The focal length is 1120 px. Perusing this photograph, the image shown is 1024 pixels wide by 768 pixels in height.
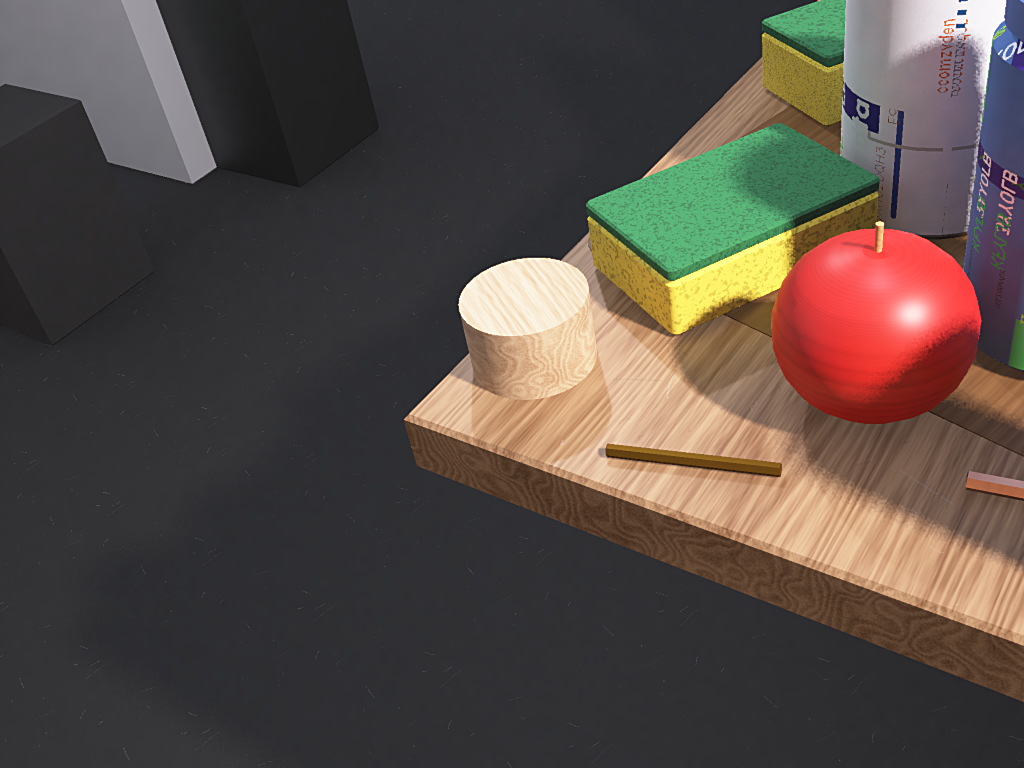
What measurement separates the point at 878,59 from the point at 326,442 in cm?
107.8

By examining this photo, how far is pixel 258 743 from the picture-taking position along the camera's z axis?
1091 millimetres

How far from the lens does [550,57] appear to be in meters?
2.194

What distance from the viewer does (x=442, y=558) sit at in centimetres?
123.8

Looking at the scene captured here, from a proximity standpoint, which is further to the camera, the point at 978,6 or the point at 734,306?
the point at 734,306

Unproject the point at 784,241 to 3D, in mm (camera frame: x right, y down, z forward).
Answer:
(108, -56, 441)

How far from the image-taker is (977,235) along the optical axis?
0.382m

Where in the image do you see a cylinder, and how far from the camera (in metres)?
[529,328], 0.411 metres

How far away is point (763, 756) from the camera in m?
0.998

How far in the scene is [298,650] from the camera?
117.1 cm

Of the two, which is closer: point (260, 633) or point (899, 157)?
point (899, 157)

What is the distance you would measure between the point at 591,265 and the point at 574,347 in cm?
8.1

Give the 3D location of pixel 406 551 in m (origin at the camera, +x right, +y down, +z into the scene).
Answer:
(-0.119, 0.188, 1.254)

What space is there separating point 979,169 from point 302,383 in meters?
1.230

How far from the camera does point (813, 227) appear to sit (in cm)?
44.4

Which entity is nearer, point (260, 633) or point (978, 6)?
point (978, 6)

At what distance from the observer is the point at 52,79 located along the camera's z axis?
6.771 feet

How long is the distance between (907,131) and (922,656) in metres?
0.206
